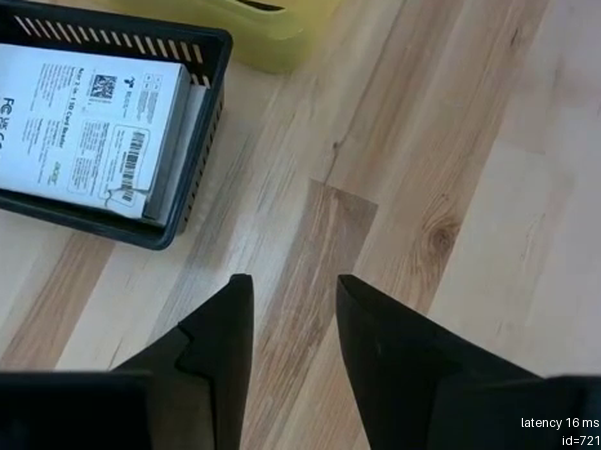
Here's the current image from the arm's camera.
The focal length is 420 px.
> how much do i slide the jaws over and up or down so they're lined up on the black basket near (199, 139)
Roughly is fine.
To center the black basket near (199, 139) on the tool axis, the gripper moves 40 millimeters left and 23 millimeters up.
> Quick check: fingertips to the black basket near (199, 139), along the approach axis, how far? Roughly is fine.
Measured along the approach axis, the fingertips are short of the black basket near (199, 139) by 109 millimeters.
